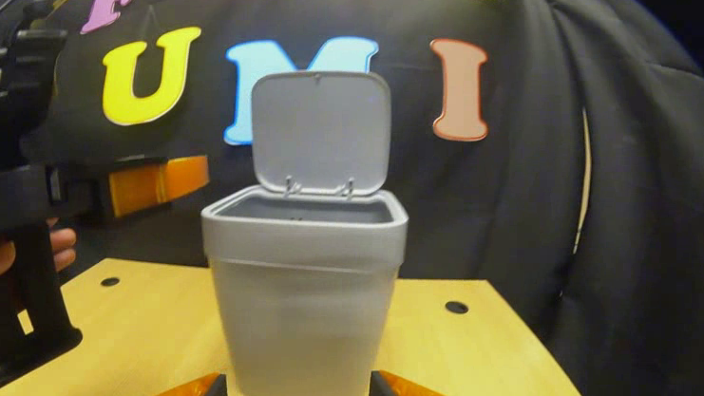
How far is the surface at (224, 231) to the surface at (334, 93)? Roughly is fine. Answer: 0.27 m.
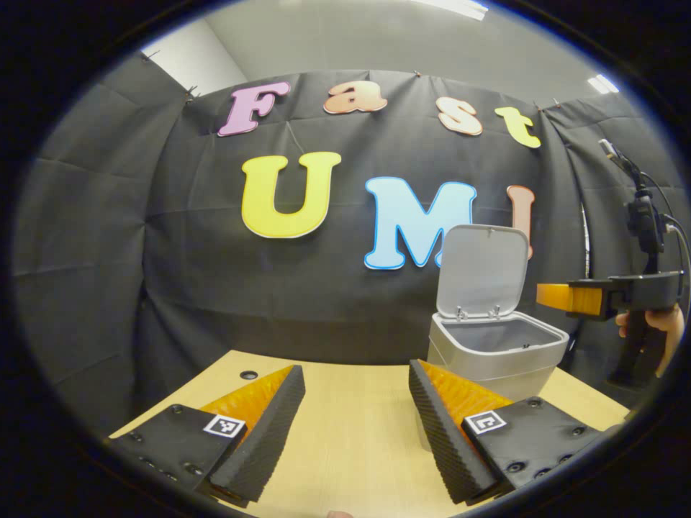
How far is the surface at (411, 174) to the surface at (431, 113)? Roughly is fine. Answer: 0.32 m.
